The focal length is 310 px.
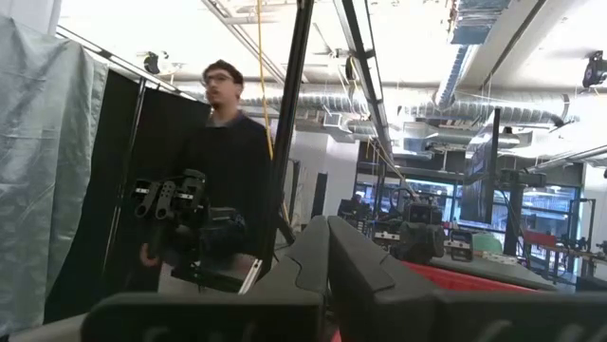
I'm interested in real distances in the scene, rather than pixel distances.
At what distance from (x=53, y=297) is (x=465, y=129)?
552.1 cm

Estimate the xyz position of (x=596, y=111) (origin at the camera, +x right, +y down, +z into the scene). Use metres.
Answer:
(3.814, -0.789, 3.932)

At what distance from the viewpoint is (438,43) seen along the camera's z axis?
3532 mm

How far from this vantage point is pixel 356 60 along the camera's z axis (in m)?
2.780

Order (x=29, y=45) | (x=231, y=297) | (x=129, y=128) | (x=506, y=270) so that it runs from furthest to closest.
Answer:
(x=129, y=128), (x=29, y=45), (x=506, y=270), (x=231, y=297)

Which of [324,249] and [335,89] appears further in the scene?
[335,89]

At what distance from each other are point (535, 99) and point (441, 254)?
186.97 inches

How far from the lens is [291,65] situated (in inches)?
32.92

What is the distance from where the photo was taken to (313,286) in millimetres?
60

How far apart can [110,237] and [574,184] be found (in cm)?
624.1

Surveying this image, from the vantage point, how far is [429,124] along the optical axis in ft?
17.139

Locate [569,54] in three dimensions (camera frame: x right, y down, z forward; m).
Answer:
(2.992, -1.313, 3.387)

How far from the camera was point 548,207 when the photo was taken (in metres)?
4.860

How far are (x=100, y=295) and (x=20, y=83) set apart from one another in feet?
4.422

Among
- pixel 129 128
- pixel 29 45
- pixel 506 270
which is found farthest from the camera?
pixel 129 128

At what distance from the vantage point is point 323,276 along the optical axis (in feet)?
0.212

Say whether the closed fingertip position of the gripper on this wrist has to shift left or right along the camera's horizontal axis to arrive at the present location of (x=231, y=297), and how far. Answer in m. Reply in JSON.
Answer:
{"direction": "left", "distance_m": 0.018}

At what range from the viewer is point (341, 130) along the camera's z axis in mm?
5730

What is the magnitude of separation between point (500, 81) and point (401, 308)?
5.042 m

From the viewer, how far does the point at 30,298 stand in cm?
157.5

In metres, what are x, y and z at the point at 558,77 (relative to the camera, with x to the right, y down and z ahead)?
(3.207, -1.187, 3.789)

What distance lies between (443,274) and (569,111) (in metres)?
4.909

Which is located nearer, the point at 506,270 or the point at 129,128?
the point at 506,270

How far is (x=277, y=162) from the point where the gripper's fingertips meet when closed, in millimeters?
710

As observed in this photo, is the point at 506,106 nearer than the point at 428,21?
No

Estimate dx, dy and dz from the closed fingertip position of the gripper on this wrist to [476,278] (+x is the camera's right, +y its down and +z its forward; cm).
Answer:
(30.2, 17.0, 43.3)

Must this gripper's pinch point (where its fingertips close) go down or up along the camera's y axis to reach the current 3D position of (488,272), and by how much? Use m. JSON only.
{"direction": "down", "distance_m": 0.292}
